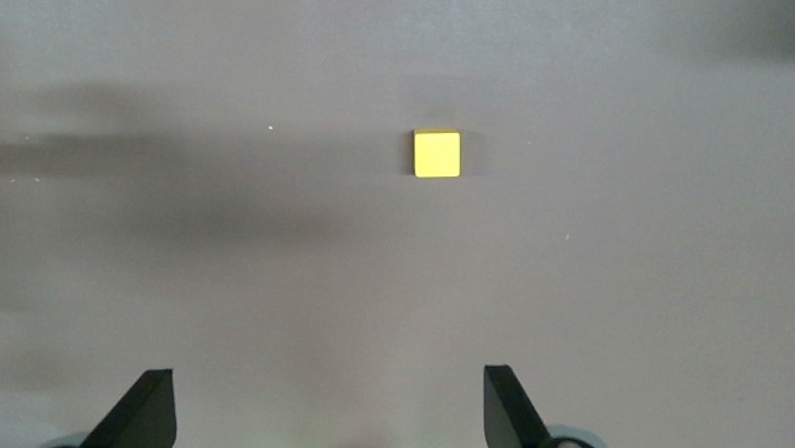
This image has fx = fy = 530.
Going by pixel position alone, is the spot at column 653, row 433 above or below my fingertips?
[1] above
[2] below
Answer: 2
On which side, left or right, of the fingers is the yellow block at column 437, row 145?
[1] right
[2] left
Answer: 1
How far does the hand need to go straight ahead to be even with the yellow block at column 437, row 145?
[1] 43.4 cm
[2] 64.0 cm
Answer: 1
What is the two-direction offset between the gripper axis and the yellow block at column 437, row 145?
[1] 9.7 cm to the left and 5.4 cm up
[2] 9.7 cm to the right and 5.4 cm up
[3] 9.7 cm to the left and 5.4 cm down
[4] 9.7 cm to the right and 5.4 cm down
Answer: 2
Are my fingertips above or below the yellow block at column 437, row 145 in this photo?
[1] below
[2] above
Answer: 1
